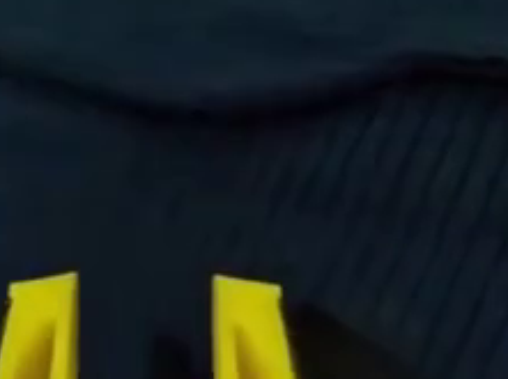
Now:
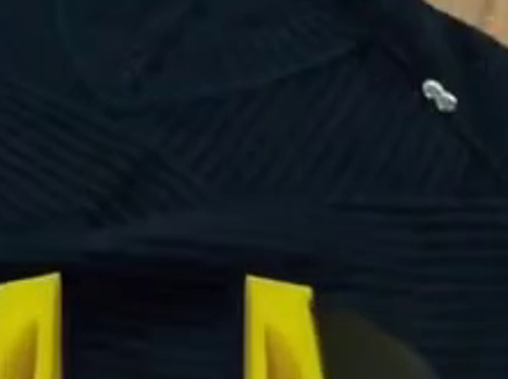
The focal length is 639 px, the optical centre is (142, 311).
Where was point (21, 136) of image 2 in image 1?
out of view
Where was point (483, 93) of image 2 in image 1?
out of view
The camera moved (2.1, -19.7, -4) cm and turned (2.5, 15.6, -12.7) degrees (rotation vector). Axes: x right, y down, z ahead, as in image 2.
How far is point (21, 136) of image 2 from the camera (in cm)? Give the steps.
Match in image 1: out of view, so can't triangulate
Estimated depth ≈ 44.7 cm
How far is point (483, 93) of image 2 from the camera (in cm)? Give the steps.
Match in image 1: out of view, so can't triangulate
Estimated depth ≈ 40.1 cm
